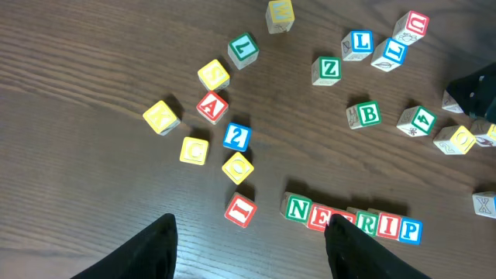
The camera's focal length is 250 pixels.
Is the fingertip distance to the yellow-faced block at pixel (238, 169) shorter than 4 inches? no
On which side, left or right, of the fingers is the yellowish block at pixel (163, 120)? left
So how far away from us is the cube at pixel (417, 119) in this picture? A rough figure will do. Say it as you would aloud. thirteen inches
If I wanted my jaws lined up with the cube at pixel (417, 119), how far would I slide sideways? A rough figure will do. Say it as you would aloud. right: nine inches
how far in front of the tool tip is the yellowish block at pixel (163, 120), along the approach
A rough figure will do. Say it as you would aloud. eight inches
